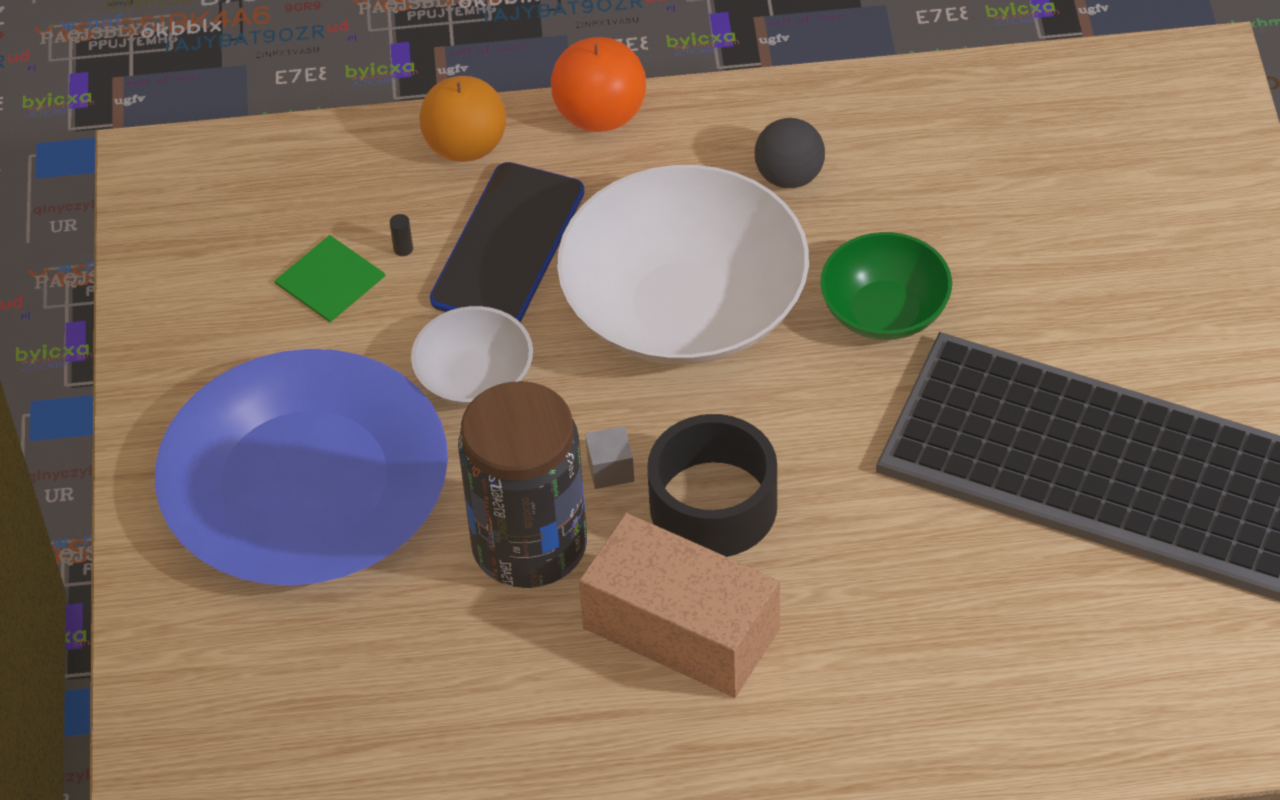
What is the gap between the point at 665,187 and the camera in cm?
246.8

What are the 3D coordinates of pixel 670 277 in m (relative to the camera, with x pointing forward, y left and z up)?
(2.460, -0.023, 0.092)

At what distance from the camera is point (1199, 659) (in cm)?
224.2

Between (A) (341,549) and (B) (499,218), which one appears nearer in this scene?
(A) (341,549)

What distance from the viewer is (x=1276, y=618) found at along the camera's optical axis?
2.260 metres

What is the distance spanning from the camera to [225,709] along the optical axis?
2.246 m

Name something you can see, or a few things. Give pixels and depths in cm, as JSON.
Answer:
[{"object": "box", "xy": [680, 604], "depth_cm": 221.3}]

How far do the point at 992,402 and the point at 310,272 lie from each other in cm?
52.3

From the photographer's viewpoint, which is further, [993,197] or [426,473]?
[993,197]

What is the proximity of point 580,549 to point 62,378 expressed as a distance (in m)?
1.092

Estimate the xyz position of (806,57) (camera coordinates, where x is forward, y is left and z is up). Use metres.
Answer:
(3.470, -0.176, 0.361)

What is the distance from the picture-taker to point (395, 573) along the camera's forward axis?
2.310 m

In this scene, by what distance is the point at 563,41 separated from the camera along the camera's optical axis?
11.471ft

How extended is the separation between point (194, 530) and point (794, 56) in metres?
1.327

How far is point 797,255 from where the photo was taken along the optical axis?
241.9cm

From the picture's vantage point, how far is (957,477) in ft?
7.630

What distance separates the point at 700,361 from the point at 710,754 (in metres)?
0.307
